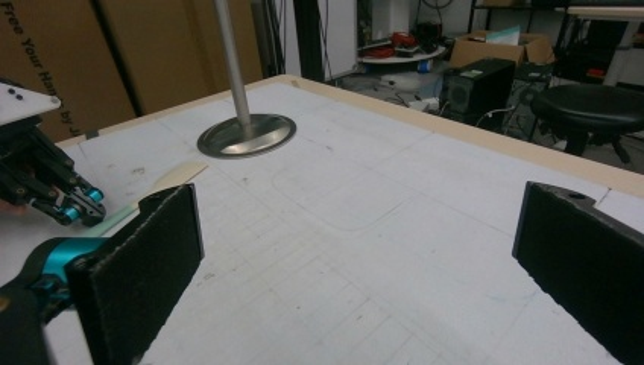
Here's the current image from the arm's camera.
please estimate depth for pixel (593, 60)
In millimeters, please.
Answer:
2181 millimeters
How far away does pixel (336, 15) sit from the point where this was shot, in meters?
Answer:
2.561 meters
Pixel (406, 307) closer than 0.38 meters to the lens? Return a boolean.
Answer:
true
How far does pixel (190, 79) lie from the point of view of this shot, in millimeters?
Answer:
1783 millimeters
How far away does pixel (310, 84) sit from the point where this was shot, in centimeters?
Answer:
70.9 centimeters
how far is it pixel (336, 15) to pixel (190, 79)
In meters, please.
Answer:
1.358 meters
